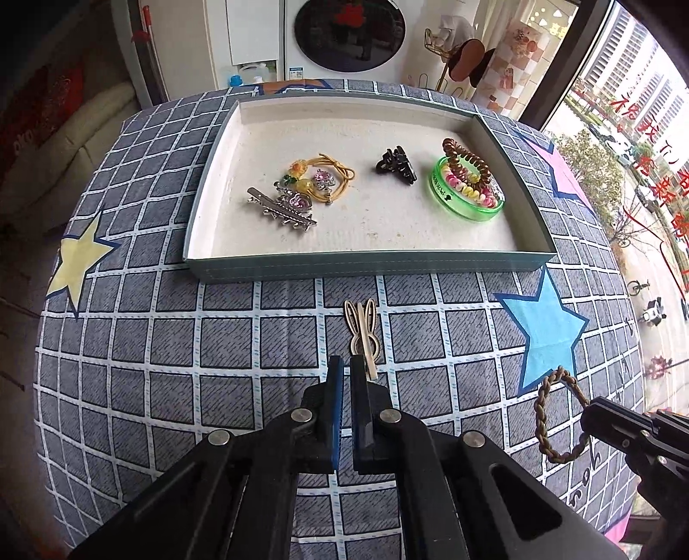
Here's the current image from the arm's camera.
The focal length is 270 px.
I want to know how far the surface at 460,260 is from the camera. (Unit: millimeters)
Looks like 177 mm.
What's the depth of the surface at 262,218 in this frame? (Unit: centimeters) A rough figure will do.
Depth: 20 cm.
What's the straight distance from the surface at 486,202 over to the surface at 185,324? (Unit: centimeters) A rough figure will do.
Somewhere around 25 cm.
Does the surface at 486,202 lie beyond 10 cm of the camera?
Yes.
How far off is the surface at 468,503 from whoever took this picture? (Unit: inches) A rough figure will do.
The depth is 2 in.
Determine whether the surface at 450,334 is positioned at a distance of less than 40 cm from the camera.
Yes.
